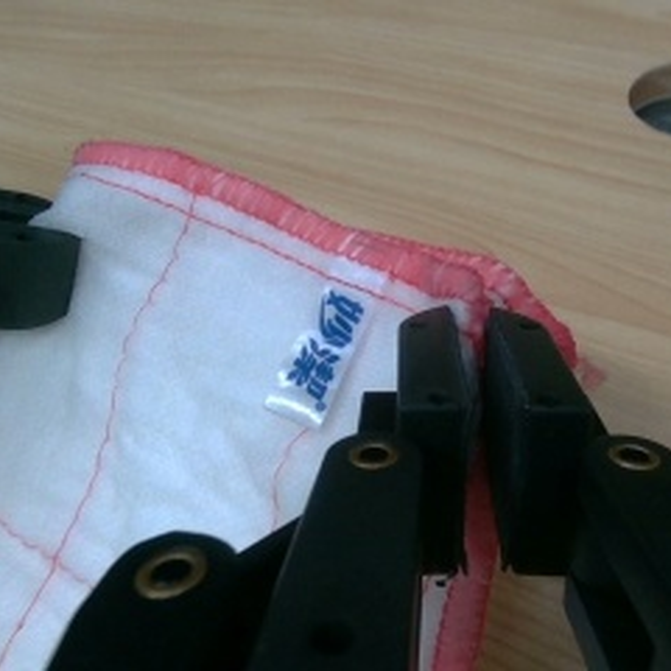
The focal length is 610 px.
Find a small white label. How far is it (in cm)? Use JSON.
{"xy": [314, 364], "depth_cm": 10.4}
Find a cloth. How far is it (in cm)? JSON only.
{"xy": [96, 387], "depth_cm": 12.8}
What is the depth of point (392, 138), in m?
0.246
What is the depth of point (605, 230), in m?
0.202
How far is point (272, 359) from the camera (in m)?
0.108
